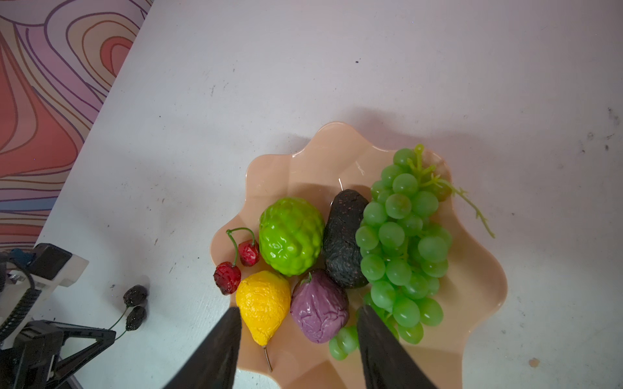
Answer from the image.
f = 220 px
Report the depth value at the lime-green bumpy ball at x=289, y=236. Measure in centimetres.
19.9 centimetres
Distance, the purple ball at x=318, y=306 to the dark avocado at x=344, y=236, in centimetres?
6.3 centimetres
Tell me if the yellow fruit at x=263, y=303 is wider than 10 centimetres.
No
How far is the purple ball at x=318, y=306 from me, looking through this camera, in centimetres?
19.3 centimetres
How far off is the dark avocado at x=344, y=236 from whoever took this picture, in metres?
0.202 metres
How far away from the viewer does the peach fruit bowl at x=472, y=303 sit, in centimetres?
16.5 centimetres
